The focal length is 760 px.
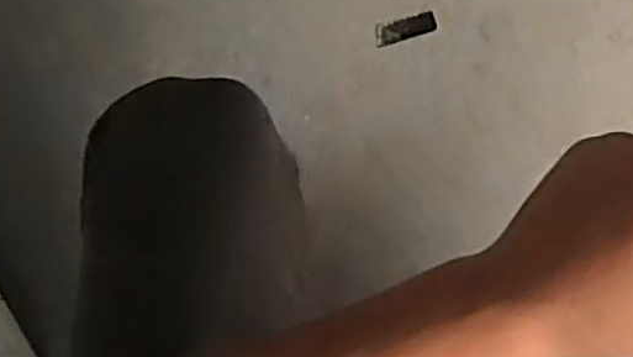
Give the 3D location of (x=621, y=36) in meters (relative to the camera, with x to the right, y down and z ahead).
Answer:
(0.303, -0.143, 0.822)

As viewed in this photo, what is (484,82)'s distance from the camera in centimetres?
79.8

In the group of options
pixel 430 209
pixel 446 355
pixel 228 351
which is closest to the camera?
pixel 446 355

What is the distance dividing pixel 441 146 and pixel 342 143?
0.101 metres

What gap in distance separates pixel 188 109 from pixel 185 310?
131mm

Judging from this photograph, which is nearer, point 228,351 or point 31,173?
point 228,351

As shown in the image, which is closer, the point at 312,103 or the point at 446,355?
the point at 446,355

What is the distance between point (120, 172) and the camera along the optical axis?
0.482 m

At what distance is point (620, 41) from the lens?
0.822 metres

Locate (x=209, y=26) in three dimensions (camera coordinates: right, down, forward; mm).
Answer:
(-106, -149, 739)

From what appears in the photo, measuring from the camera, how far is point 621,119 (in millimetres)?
835

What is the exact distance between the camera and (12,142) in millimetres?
792

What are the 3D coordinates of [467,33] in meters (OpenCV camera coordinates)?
(0.147, -0.144, 0.788)

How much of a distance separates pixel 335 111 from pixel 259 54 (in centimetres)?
9.4

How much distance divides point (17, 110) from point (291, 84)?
0.309m

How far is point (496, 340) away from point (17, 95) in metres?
0.659

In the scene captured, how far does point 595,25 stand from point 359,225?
12.31 inches

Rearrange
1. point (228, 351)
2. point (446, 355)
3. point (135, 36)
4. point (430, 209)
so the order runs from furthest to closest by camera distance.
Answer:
1. point (430, 209)
2. point (135, 36)
3. point (228, 351)
4. point (446, 355)

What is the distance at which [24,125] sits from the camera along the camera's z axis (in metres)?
0.803

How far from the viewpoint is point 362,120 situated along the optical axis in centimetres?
77.4

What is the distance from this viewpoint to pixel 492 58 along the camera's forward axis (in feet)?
2.621

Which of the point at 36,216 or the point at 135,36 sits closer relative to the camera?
the point at 135,36

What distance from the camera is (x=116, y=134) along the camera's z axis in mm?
485
